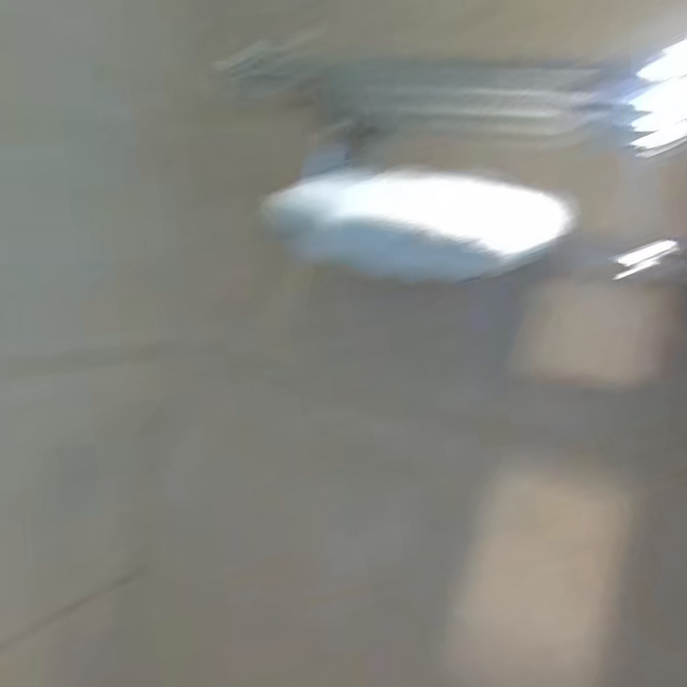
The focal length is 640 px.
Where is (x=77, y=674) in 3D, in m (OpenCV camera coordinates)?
(-0.384, 0.479, 0.920)

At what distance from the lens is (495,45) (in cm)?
88.0

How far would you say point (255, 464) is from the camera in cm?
108.8

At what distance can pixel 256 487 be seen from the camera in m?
1.09

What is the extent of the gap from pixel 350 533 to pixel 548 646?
342 mm

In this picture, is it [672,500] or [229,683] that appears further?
[229,683]

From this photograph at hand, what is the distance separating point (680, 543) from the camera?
73.2 cm

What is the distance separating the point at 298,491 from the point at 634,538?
525mm

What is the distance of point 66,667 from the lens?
2.989ft

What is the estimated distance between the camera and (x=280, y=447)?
42.93 inches

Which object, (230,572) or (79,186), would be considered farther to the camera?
(230,572)

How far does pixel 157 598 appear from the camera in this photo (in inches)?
38.71

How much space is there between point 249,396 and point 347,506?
0.809ft

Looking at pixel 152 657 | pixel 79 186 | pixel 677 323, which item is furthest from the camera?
pixel 152 657

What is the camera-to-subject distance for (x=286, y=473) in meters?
1.09

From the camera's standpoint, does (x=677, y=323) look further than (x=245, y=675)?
No

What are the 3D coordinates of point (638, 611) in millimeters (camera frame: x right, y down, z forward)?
(356, 322, 765)

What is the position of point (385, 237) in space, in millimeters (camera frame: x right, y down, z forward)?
(30, -76, 457)

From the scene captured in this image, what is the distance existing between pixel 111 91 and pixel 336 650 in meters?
0.87

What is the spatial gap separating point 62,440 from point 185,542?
0.27m

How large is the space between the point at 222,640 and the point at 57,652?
0.25 m

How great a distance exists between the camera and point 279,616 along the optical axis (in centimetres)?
103.9

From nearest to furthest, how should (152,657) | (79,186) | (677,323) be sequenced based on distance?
1. (677,323)
2. (79,186)
3. (152,657)
